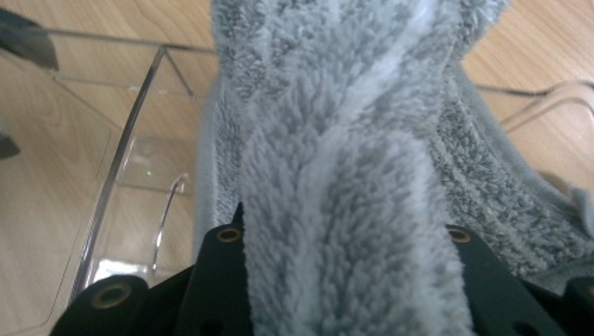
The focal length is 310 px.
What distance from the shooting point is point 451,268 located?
6.2 centimetres

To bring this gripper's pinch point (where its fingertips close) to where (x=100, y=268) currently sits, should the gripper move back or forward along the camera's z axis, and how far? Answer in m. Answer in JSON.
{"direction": "forward", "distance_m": 0.108}

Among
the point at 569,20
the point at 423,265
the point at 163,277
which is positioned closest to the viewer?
the point at 423,265

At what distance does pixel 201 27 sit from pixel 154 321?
0.887 feet

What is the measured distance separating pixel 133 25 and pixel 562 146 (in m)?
0.386

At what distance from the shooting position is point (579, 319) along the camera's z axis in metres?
0.060

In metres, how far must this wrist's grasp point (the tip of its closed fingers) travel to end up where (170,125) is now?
0.183

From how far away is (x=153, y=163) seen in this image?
24.1 centimetres

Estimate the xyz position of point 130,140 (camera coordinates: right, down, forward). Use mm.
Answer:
(-134, -22, 246)

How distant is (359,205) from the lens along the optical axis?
2.33 inches

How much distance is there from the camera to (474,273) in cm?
6.6

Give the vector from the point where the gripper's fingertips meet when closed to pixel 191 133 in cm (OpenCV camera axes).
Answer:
(-9.5, -3.4, 13.6)

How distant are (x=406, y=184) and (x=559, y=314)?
45 millimetres

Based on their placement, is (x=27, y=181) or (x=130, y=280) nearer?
(x=130, y=280)

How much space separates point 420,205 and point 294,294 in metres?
0.030

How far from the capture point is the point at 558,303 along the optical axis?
0.066 m

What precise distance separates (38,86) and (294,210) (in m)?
0.306

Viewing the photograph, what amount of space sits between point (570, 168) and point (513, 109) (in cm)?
6.4

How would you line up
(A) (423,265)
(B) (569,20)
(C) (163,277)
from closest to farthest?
(A) (423,265), (C) (163,277), (B) (569,20)

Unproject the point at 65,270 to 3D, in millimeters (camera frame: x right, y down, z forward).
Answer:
(-168, 75, 219)

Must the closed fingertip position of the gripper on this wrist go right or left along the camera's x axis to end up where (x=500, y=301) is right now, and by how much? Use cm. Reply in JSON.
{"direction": "right", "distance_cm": 3.1}

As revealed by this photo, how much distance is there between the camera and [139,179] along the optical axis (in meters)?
0.238

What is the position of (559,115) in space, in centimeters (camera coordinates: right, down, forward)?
(22.3, -4.4, 25.6)

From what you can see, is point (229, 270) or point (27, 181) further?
point (27, 181)

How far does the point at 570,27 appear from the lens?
11.01 inches

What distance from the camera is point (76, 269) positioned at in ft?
0.721
